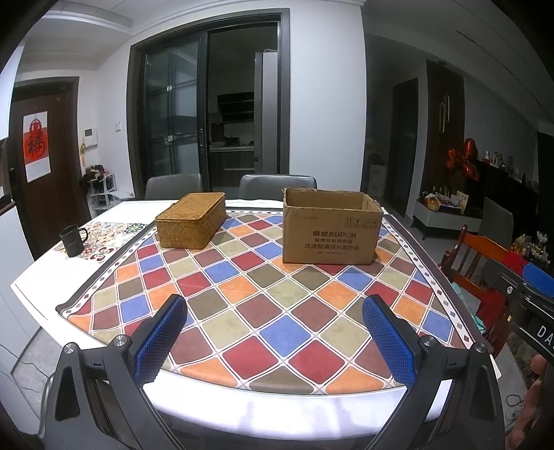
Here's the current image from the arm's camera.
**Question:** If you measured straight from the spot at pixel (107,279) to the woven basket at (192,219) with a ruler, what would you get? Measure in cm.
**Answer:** 29.4 centimeters or so.

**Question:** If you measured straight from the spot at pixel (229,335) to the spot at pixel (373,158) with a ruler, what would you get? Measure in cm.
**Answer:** 387.8 centimeters or so.

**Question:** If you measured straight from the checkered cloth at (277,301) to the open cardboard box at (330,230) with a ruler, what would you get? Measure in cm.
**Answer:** 19.5 centimeters or so.

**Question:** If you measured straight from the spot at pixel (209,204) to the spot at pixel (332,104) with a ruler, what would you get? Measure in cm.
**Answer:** 128.5 centimeters or so.

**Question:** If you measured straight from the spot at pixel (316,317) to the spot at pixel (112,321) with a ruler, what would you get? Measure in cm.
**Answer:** 41.1 centimeters or so.

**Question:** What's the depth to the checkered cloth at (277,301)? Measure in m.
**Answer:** Roughly 0.405 meters from the viewpoint.

